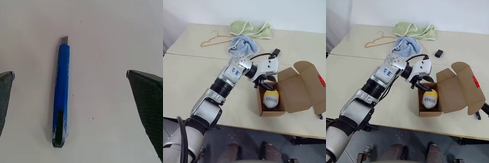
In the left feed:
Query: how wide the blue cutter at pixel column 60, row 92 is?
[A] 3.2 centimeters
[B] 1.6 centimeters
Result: B
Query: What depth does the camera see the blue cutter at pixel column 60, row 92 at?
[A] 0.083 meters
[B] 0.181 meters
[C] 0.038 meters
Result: B
